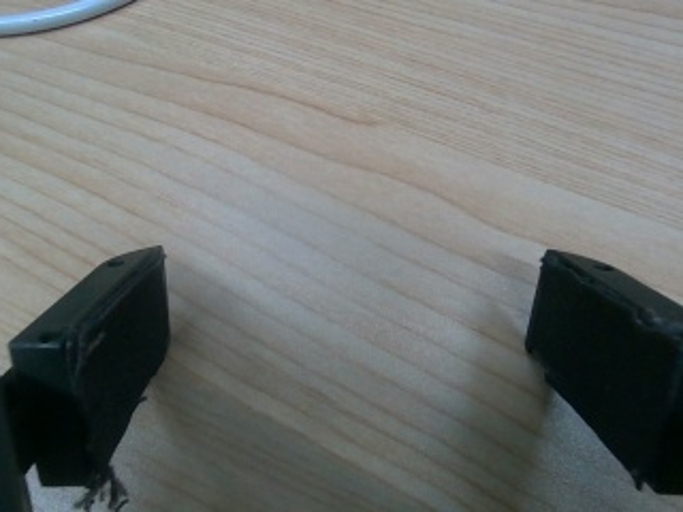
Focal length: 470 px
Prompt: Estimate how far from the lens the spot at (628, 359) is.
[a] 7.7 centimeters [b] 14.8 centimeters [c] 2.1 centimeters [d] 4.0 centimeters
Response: a

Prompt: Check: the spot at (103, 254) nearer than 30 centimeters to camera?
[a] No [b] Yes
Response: b

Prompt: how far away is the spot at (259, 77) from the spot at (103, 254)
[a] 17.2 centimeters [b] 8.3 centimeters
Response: b

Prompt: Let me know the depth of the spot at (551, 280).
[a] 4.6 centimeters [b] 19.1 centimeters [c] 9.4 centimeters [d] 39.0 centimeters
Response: c

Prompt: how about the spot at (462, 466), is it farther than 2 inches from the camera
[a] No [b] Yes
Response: b

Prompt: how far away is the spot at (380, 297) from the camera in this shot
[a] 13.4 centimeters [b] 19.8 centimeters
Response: a

